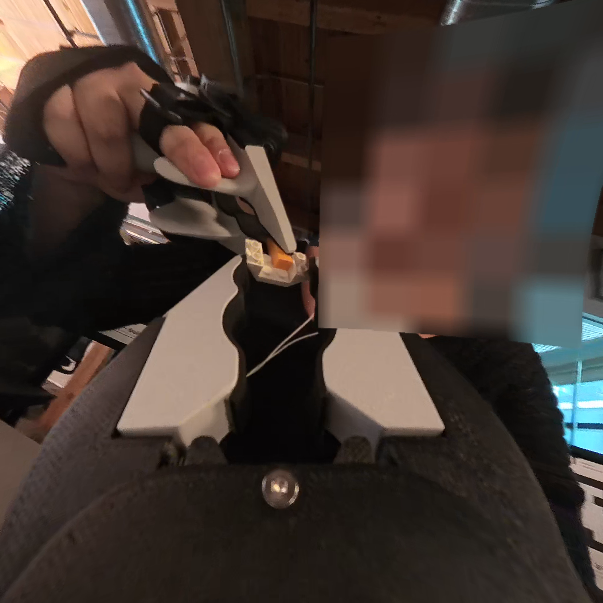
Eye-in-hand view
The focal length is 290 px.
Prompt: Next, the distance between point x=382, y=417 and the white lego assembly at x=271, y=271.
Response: 3.5 in.

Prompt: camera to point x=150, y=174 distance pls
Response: 6.9 in.

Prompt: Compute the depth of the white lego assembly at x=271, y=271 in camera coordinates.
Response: 5.5 in.

